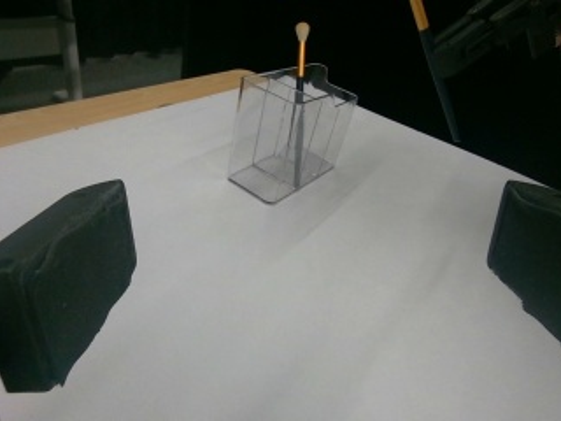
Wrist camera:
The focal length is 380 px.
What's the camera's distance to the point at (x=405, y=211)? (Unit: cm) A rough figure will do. 40 cm
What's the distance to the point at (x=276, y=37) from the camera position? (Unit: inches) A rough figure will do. 48 in
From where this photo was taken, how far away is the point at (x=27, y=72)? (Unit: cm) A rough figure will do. 197 cm
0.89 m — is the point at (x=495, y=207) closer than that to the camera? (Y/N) Y
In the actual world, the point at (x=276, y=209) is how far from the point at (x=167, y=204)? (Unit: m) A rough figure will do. 0.10 m
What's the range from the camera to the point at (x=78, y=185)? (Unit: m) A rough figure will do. 0.33 m
